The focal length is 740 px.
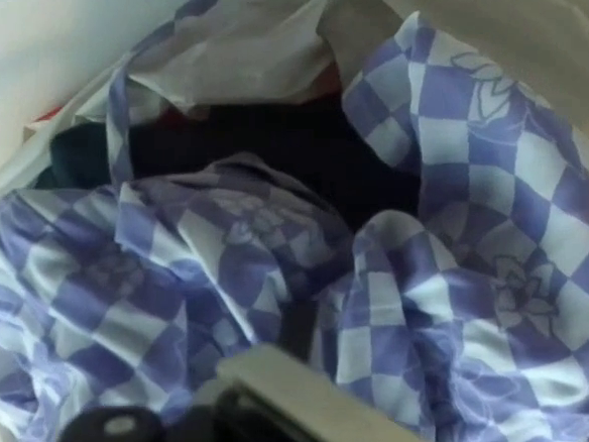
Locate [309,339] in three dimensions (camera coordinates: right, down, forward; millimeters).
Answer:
(3, 22, 136)

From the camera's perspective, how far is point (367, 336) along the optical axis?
7.80 inches

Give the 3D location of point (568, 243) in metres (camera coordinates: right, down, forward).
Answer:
(0.072, 0.006, 0.188)

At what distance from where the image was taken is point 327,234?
0.223 metres

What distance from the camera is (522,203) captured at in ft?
0.646

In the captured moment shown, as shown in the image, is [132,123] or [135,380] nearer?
[135,380]

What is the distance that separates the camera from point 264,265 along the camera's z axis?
20.7cm

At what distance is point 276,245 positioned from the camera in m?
0.213

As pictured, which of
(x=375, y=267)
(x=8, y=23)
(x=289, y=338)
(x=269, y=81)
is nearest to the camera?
(x=289, y=338)

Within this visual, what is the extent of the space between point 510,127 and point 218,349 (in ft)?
0.330

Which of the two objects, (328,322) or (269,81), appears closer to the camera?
(328,322)

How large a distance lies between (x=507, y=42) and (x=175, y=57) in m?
0.110

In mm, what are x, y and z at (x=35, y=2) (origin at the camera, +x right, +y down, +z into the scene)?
(-100, -86, 305)

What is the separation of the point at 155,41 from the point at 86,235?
0.081 meters

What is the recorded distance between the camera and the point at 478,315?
0.187 metres

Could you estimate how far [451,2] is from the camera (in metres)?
0.253

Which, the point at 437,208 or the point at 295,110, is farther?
the point at 295,110

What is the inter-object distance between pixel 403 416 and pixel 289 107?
10.8 cm

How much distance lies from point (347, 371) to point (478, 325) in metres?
0.038

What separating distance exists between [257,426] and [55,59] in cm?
24.4

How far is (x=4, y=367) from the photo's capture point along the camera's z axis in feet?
0.896

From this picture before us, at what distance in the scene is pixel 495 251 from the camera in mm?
203

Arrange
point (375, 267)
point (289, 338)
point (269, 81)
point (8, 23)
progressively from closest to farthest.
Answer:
point (289, 338)
point (375, 267)
point (269, 81)
point (8, 23)
